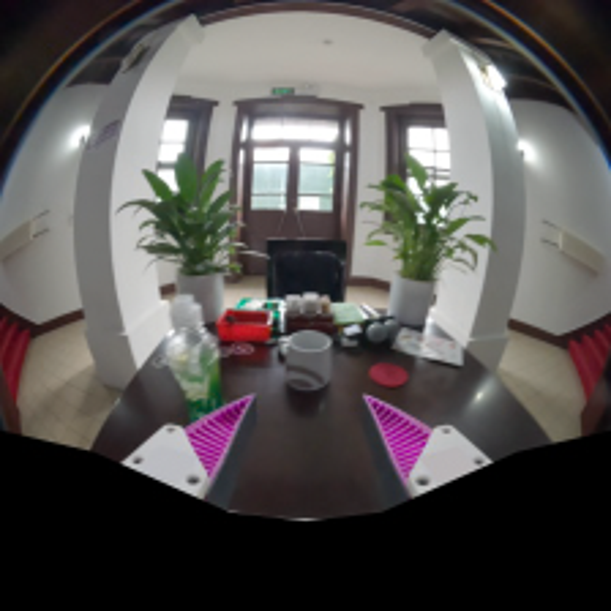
[request] How wide does the cup measure?
A: 5 centimetres
B: 9 centimetres
[reply] B
[request] Which is closer to where the photo was taken from, the red box or the cup?
A: the cup
B: the red box
[reply] A
